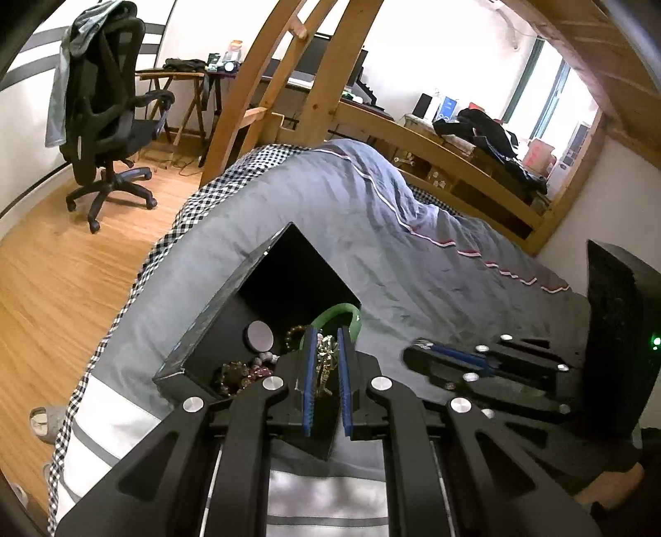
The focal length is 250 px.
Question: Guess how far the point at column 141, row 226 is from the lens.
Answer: about 98.2 cm

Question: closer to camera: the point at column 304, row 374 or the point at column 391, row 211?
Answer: the point at column 304, row 374

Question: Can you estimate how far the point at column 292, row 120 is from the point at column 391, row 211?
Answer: about 153.5 cm

